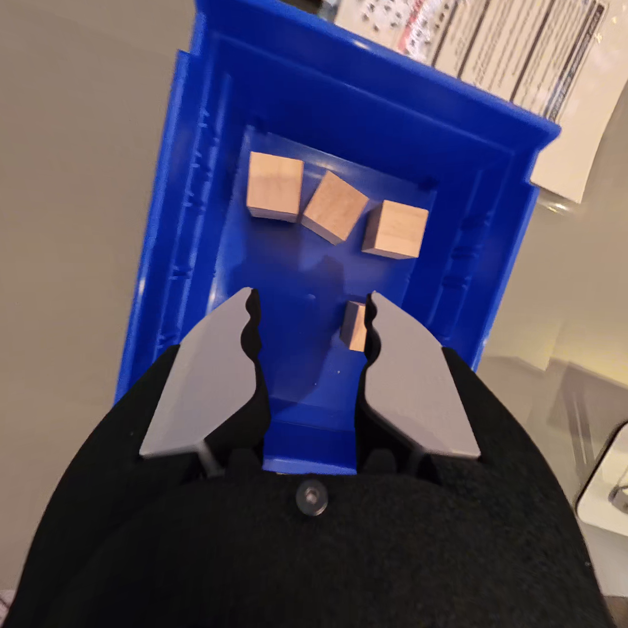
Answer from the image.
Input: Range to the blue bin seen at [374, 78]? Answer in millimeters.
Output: approximately 152 millimeters
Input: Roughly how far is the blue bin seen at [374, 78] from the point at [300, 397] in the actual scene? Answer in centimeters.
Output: approximately 25.6 centimeters
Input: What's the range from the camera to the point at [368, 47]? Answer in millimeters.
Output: approximately 137 millimeters
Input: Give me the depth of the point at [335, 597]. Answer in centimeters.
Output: approximately 3.8 centimeters
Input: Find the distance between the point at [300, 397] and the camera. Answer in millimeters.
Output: approximately 271 millimeters
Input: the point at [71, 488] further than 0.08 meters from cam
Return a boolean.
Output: false
